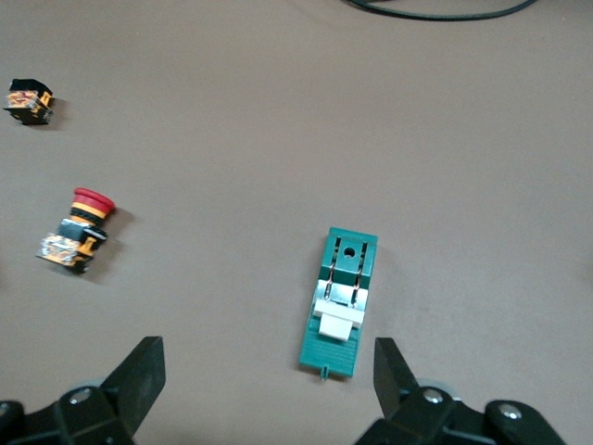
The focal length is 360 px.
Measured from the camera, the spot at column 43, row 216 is 0.37 m away.
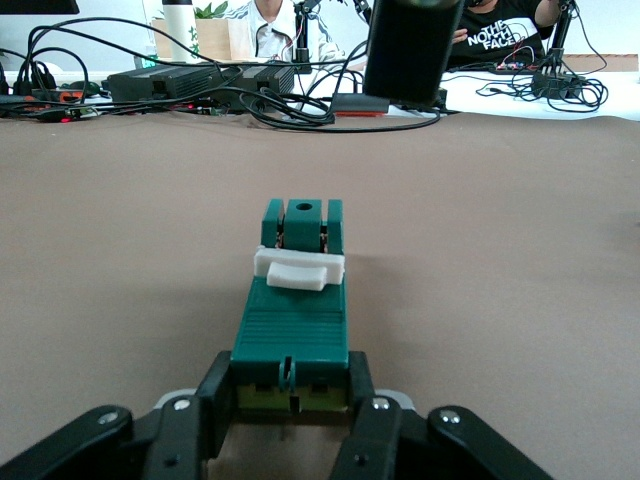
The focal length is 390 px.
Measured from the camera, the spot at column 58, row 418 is 0.15 m away.
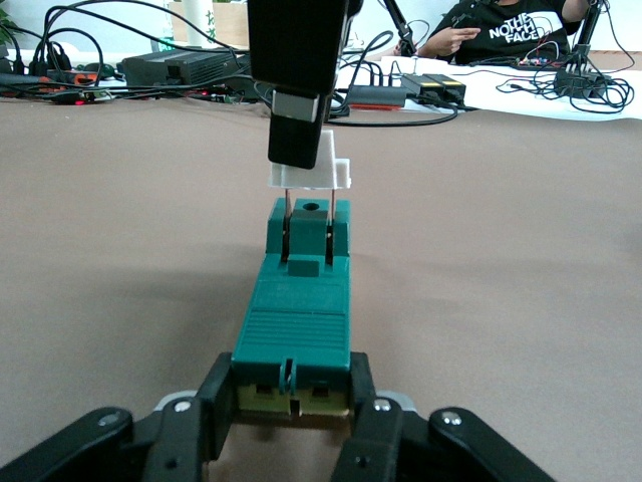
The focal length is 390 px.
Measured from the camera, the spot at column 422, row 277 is 0.23 m away.
